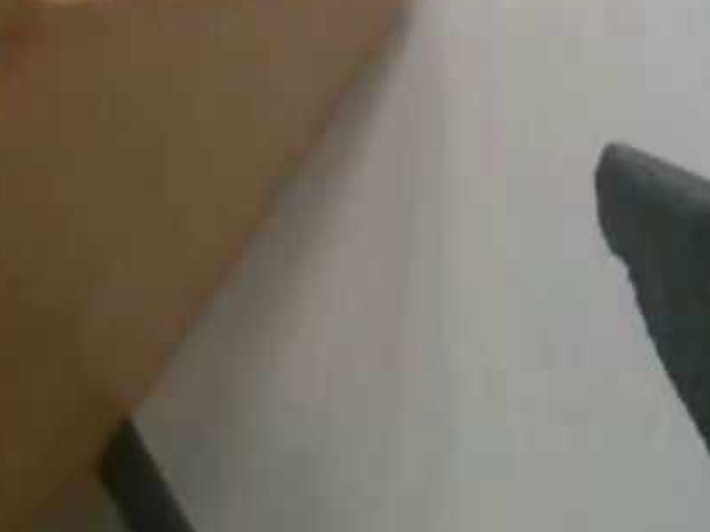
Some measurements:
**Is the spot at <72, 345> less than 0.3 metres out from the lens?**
No

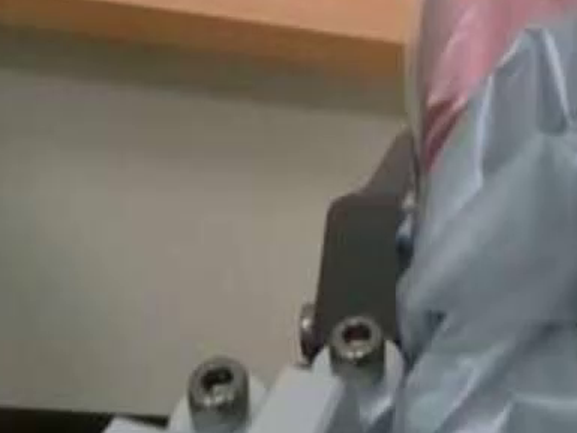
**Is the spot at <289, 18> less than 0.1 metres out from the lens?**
No

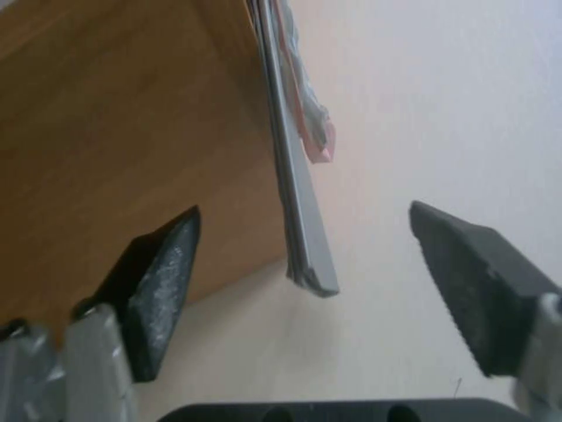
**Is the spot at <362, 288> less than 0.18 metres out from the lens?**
No

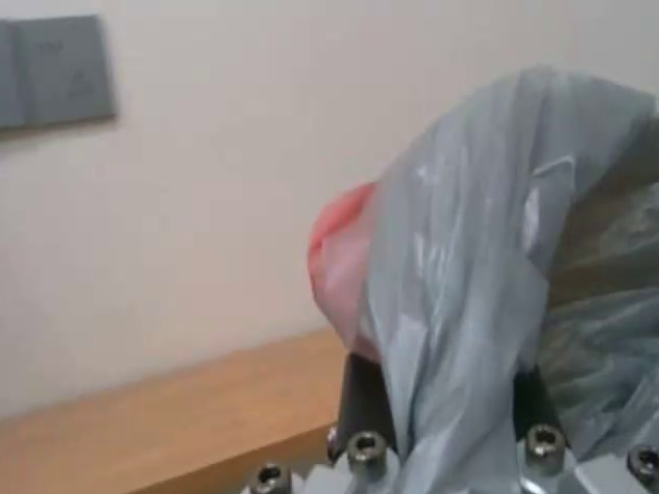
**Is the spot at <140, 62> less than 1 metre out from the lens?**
Yes

